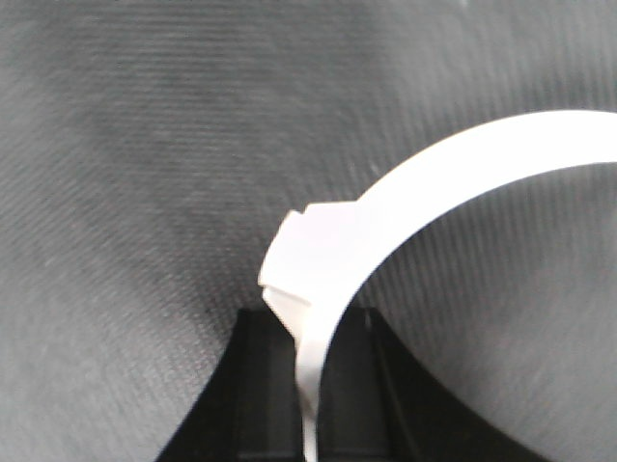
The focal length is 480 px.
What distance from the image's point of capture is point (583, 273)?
0.119 m

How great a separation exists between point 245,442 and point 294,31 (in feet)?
0.252

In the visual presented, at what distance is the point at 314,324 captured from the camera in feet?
0.313

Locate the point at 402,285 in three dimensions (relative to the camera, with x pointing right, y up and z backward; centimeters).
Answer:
(2.4, -1.4, -12.3)

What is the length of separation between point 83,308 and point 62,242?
0.018m

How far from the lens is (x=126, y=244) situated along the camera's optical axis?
0.379ft

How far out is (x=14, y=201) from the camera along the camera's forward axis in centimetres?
11.1

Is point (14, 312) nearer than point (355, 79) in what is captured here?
No

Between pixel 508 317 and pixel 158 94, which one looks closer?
pixel 158 94

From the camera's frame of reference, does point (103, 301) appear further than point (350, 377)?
Yes

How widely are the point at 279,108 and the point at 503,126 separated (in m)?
0.047

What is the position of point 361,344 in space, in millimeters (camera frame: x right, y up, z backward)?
(11, -23, -99)

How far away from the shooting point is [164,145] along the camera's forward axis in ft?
0.346

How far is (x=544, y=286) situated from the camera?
0.396 ft

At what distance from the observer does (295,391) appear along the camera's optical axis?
9.1 cm

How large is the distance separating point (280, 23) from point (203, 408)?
74 millimetres

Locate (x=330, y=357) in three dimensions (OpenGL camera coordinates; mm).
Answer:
(4, -25, -96)

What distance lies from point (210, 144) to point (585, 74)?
0.263ft

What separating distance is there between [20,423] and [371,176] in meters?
0.121

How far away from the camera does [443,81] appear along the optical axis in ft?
0.327

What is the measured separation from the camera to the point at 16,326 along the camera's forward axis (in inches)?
4.94
